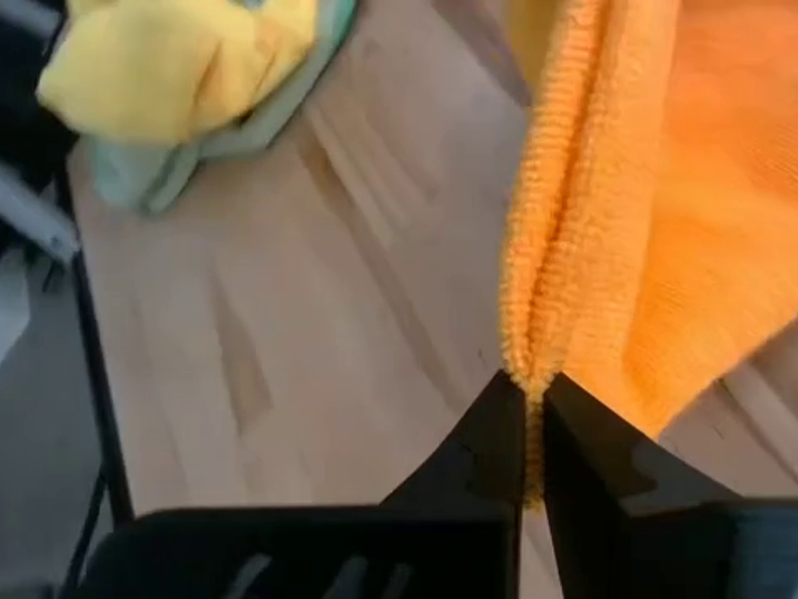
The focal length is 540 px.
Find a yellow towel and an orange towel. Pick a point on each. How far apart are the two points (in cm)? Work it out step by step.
Yellow towel: pixel (163, 67), depth ~ 26.3 cm
Orange towel: pixel (765, 133), depth ~ 16.4 cm
Offset across the image ~ 25.2 cm
Depth offset = 26.3 - 16.4 = 9.9 cm
Straight-line distance = sqrt(offset across the image**2 + depth offset**2) = sqrt(25.2**2 + 9.9**2) = 27.1 cm
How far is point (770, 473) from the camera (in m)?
0.15
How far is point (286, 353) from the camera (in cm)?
26.8
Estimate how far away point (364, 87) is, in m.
0.28
